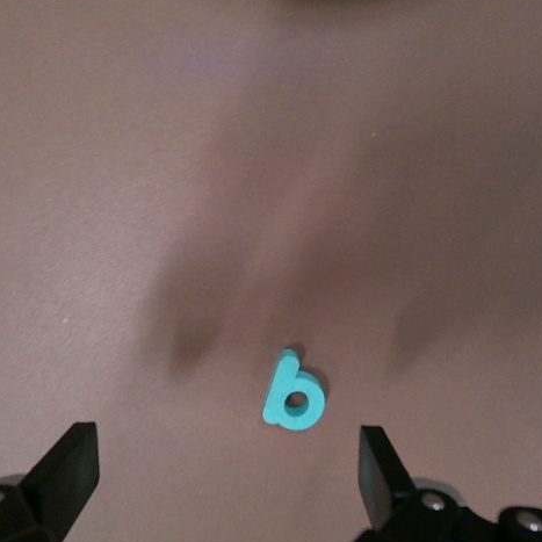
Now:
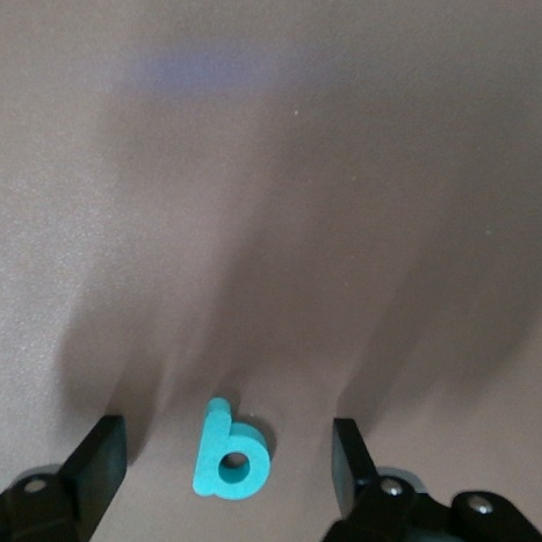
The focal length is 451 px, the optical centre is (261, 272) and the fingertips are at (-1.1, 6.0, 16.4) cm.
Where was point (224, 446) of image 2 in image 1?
[291, 386]
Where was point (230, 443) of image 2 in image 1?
[295, 384]
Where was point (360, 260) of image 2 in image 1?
[408, 254]
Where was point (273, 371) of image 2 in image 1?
[333, 332]
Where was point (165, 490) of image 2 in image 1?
[239, 417]
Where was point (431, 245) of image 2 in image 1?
[467, 247]
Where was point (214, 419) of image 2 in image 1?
[284, 364]
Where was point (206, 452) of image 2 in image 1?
[275, 389]
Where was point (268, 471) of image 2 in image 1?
[323, 410]
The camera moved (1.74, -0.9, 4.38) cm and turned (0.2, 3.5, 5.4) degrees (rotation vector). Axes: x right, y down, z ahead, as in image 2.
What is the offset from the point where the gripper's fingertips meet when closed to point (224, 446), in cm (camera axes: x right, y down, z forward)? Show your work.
Match in image 1: (291, 386)
Lens distortion: small
Without the rotation = (291, 386) rotated by (-0.2, -3.5, -5.4) degrees = (274, 385)
Parallax in y = 385 - 446 = -61 px
Pixels from centre = 385 - 272 = 113 px
Depth = (focal length × move down - pixels from centre × move ahead) / parallax = (451 × (-0.9) - 113 × 4.38) / (-61) = (-405.9 - 494.94) / (-61) = -900.84 / (-61) = 14.8 cm
Right of the camera = (x - centre x) × depth / focal length = (224 - 261) × 14.8 / 451 = -1.2 cm
Down from the camera = (y - centre y) × depth / focal length = (446 - 272) × 14.8 / 451 = 5.7 cm
Offset = (right, down, depth) - fingertips = (-1.2, 5.7, 14.8) - (-1.1, 6.0, 16.4) = (-0.1, -0.3, -1.6) cm
Would closing now pinch that exact spot? yes
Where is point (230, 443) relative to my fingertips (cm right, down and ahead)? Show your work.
Match in image 1: (295, 384)
Lens distortion: small
Without the rotation = (295, 384) rotated by (-0.2, -3.5, -5.4) degrees = (278, 383)
Parallax in y = 383 - 443 = -60 px
Pixels from centre = 383 - 272 = 111 px
Depth = (focal length × move down - pixels from centre × move ahead) / parallax = (451 × (-0.9) - 111 × 4.38) / (-60) = (-405.9 - 486.18) / (-60) = -892.08 / (-60) = 14.9 cm
Right of the camera = (x - centre x) × depth / focal length = (230 - 261) × 14.9 / 451 = -1.0 cm
Down from the camera = (y - centre y) × depth / focal length = (443 - 272) × 14.9 / 451 = 5.6 cm
Offset = (right, down, depth) - fingertips = (-1.0, 5.6, 14.9) - (-1.1, 6.0, 16.4) = (0.1, -0.4, -1.5) cm
Would closing now pinch that exact spot? yes
